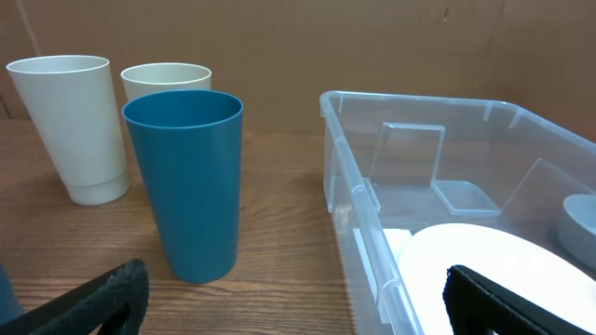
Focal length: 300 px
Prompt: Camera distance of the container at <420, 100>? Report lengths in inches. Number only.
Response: 16.1

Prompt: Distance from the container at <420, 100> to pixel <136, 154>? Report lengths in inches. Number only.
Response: 13.7

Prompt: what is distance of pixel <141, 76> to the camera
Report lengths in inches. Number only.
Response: 12.8

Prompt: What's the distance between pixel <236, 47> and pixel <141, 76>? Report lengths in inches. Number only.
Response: 9.8

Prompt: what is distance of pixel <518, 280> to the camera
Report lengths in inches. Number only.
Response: 11.5

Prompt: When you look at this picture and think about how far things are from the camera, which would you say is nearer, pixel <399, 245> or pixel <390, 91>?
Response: pixel <399, 245>

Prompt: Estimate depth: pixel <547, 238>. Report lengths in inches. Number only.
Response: 13.7

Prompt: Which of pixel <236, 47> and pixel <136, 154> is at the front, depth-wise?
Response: pixel <136, 154>

